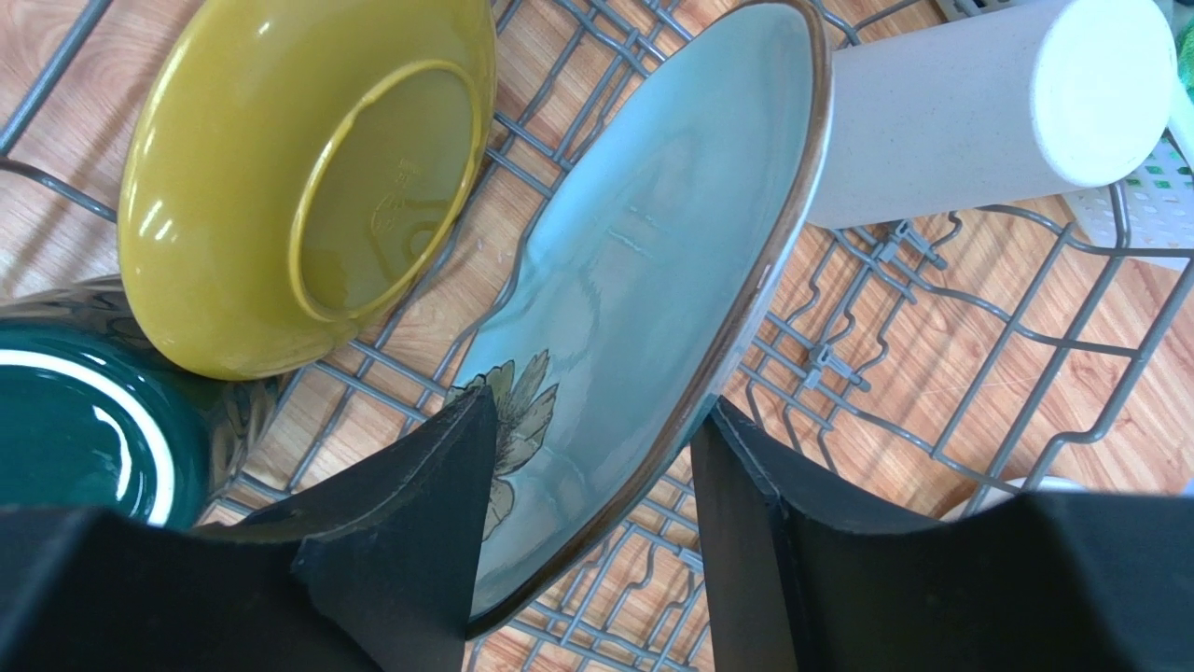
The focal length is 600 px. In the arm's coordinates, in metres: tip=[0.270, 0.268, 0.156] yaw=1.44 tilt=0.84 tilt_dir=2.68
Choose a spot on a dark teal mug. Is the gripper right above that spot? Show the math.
Dark teal mug: at (71, 420)
Spot straight below the gripper: (587, 403)
Error right in the image ≈ -0.125 m
Error up in the image ≈ -0.004 m
Image right, in the arm's axes = (cos(yaw), sin(yaw)) = (cos(1.44), sin(1.44)) = (0.130, 0.991)
Image up, in the arm's axes = (-sin(yaw), cos(yaw)) = (-0.991, 0.130)
Move = error right × image right + error up × image up = -0.125 × (0.130, 0.991) + (-0.004) × (-0.991, 0.130) = (-0.012, -0.124) m
Target = tip + move = (0.270, 0.268) + (-0.012, -0.124) = (0.258, 0.144) m
Distance to move = √((-0.012)² + (-0.124)²) = 0.125 m
Lined up (within 0.02 m)? 0.125 ≥ 0.02, so no
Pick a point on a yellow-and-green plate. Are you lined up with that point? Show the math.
Yellow-and-green plate: at (301, 182)
Spot straight below the gripper: (587, 403)
Error right in the image ≈ -0.065 m
Error up in the image ≈ 0.055 m
Image right, in the arm's axes = (cos(yaw), sin(yaw)) = (cos(1.44), sin(1.44)) = (0.130, 0.991)
Image up, in the arm's axes = (-sin(yaw), cos(yaw)) = (-0.991, 0.130)
Move = error right × image right + error up × image up = -0.065 × (0.130, 0.991) + 0.055 × (-0.991, 0.130) = (-0.063, -0.057) m
Target = tip + move = (0.270, 0.268) + (-0.063, -0.057) = (0.207, 0.211) m
Distance to move = √((-0.063)² + (-0.057)²) = 0.085 m
Lined up (within 0.02 m)? 0.085 ≥ 0.02, so no
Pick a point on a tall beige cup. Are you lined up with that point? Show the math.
Tall beige cup: at (980, 119)
Spot straight below the gripper: (587, 403)
Error right in the image ≈ 0.142 m
Error up in the image ≈ 0.082 m
Image right, in the arm's axes = (cos(yaw), sin(yaw)) = (cos(1.44), sin(1.44)) = (0.130, 0.991)
Image up, in the arm's axes = (-sin(yaw), cos(yaw)) = (-0.991, 0.130)
Move = error right × image right + error up × image up = 0.142 × (0.130, 0.991) + 0.082 × (-0.991, 0.130) = (-0.063, 0.151) m
Target = tip + move = (0.270, 0.268) + (-0.063, 0.151) = (0.207, 0.419) m
Distance to move = √((-0.063)² + 0.151²) = 0.164 m
Lined up (within 0.02 m)? 0.164 ≥ 0.02, so no
